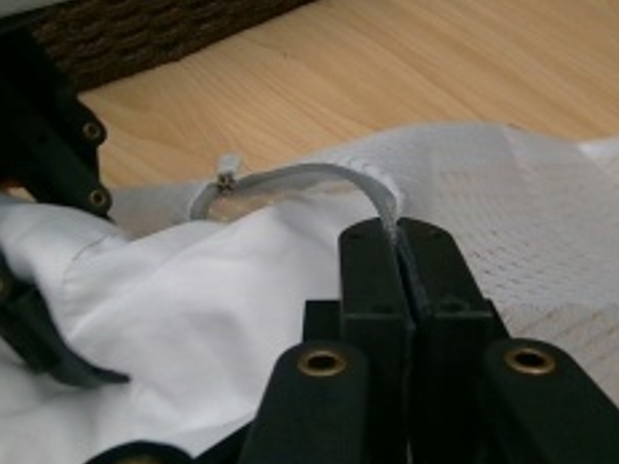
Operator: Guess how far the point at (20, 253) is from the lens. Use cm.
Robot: It's 16.3 cm away.
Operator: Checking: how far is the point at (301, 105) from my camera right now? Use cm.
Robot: I'd say 36.4 cm.
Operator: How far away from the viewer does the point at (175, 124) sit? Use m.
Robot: 0.357 m or so.
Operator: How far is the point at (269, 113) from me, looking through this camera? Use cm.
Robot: 36.0 cm.
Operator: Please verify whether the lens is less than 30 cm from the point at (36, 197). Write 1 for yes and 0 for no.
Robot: 1
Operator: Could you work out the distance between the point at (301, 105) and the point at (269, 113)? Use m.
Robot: Roughly 0.021 m.
